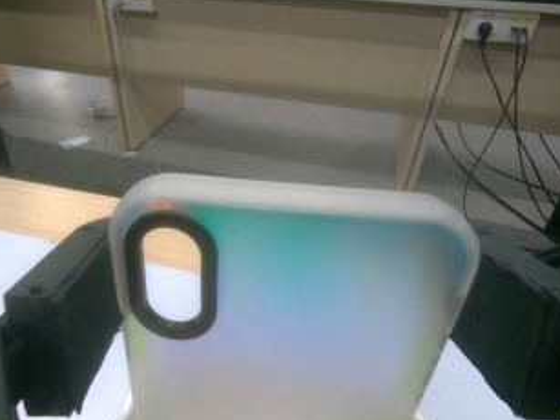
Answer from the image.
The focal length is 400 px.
In this picture, how far from the camera is the point at (520,335)?
a) 9.5 inches b) 3.1 inches c) 4.5 inches d) 6.5 inches
Answer: b) 3.1 inches
farther from camera: the point at (416,106) or the translucent phone case at (311,320)?
a) the translucent phone case at (311,320) b) the point at (416,106)
Answer: b) the point at (416,106)
How far apart, point to point, are the translucent phone case at (311,320) and the point at (314,73)?
a) 26.1 inches b) 56.8 inches
Answer: b) 56.8 inches
Tell me: the point at (345,294) or the point at (274,168), which is nearer the camera?
a) the point at (274,168) b) the point at (345,294)
Answer: b) the point at (345,294)
In three-dimensional space, how far apart are the point at (416,106) and the point at (345,294)?
a) 38.7 inches b) 90.2 inches c) 25.4 inches d) 59.1 inches
Answer: d) 59.1 inches
Which is the closer of the two, the point at (314,73) or the point at (544,406)?
a) the point at (544,406) b) the point at (314,73)
Answer: a) the point at (544,406)
Are the camera and the point at (155,205) separated by more than 6 inches?
a) Yes b) No
Answer: b) No
The point at (520,335) to the point at (544,406), how far?
a) 0.6 inches b) 3.1 inches c) 1.0 inches d) 1.8 inches
Answer: a) 0.6 inches
